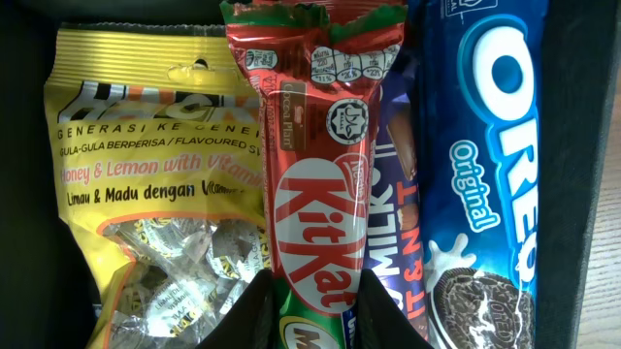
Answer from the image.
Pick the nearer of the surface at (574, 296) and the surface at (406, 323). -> the surface at (406, 323)
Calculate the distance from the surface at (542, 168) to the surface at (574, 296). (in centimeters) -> 4.9 centimetres
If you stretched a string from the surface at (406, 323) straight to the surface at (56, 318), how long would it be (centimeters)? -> 12.7 centimetres
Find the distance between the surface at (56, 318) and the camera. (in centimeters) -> 11.5 centimetres
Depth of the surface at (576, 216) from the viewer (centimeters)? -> 11.2 centimetres
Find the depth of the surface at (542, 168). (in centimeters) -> 11.6 centimetres
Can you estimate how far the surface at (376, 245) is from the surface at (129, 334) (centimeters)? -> 9.3 centimetres
